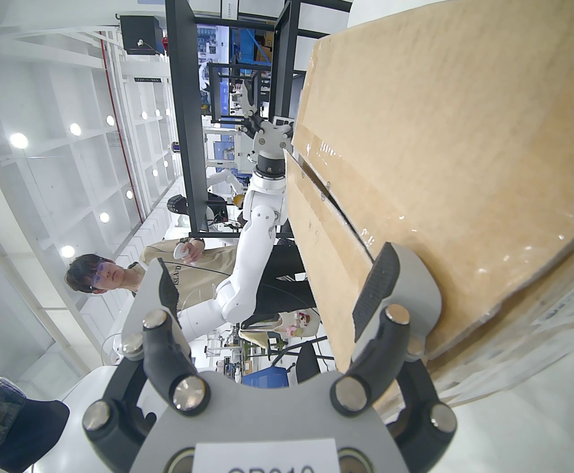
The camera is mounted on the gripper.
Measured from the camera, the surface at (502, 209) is 63 millimetres away.
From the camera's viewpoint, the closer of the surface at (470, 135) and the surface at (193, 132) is the surface at (470, 135).
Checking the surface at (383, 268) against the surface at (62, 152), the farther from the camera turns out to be the surface at (62, 152).
